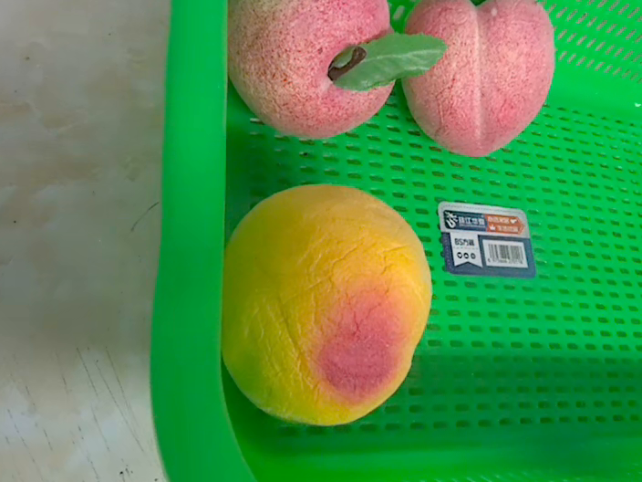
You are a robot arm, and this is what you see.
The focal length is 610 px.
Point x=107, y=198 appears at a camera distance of 0.243m.
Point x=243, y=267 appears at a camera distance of 0.195m.
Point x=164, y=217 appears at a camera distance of 0.153m.
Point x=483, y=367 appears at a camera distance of 0.283m.
